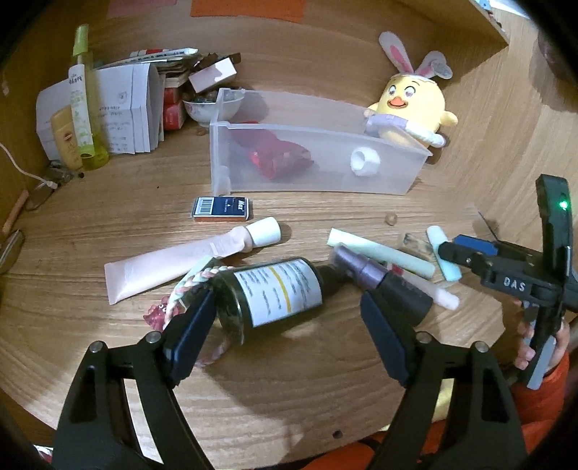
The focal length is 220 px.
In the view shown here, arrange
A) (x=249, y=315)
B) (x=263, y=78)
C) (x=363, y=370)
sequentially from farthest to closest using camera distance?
(x=263, y=78)
(x=363, y=370)
(x=249, y=315)

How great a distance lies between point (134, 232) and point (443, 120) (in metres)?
0.500

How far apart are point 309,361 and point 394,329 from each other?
0.074m

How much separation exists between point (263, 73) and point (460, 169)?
0.443 meters

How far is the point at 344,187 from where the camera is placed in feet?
0.813

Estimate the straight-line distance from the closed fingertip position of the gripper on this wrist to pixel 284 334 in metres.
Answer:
0.030

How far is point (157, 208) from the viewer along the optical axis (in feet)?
0.623

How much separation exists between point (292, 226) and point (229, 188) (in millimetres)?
75

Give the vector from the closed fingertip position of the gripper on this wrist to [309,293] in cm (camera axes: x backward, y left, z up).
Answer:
(1.1, -1.2, 0.2)

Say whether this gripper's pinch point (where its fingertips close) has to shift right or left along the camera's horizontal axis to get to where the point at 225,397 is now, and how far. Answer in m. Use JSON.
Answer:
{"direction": "left", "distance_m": 0.036}

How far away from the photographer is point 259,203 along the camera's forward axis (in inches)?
8.60

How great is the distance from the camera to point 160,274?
137 mm

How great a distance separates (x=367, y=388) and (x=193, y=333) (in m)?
0.113

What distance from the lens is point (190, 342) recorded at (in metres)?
0.071

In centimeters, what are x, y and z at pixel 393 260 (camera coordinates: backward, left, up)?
(-17.5, -9.0, -2.2)

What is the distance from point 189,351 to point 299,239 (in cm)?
13.8

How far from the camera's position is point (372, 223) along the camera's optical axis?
22.5cm

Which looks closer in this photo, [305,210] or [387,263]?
[387,263]

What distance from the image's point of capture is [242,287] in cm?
10.3

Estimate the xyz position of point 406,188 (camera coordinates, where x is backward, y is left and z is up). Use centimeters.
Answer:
(-27.2, -16.3, 6.3)

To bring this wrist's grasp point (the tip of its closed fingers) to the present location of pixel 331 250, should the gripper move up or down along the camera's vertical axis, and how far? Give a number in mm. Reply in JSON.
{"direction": "up", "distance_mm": 21}

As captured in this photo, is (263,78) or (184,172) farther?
(263,78)

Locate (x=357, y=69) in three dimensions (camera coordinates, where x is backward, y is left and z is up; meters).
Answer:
(-0.367, -0.147, 0.353)

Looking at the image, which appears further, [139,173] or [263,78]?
[263,78]

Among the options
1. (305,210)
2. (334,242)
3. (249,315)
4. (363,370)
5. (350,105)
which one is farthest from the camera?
(350,105)

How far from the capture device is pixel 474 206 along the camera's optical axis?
320mm

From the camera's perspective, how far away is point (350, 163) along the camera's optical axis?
22.2 cm
